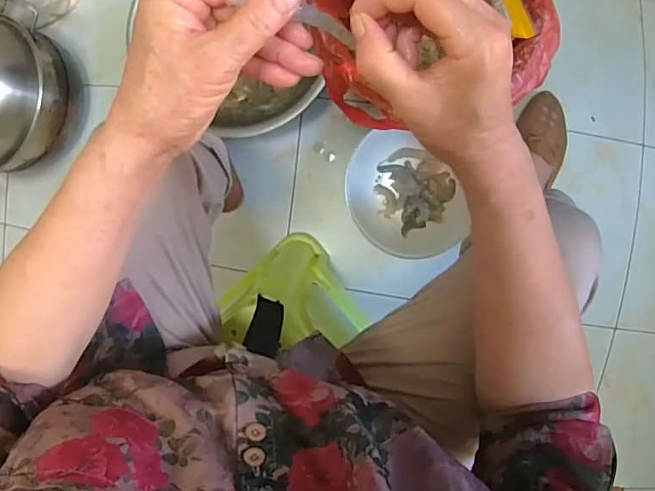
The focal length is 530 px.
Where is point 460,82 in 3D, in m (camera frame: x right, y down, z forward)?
(0.067, -0.075, 0.238)

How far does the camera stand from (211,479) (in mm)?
261

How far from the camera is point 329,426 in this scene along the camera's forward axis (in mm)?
304

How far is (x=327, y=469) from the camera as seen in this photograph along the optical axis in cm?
29.1

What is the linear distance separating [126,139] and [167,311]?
247 millimetres

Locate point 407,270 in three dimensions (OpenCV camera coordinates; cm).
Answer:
(13.6, 4.3, 88.4)

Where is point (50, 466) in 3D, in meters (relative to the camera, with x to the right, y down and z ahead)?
(-0.128, 0.113, 0.216)

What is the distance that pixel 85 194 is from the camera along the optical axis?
260 millimetres

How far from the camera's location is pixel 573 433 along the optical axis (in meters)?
0.31

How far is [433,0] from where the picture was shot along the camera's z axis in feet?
0.73

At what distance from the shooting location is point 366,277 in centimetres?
84.8

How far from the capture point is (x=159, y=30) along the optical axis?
9.27 inches

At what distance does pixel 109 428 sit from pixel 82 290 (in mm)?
88

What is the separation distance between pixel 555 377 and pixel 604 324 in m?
0.58

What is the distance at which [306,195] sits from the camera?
2.811 feet
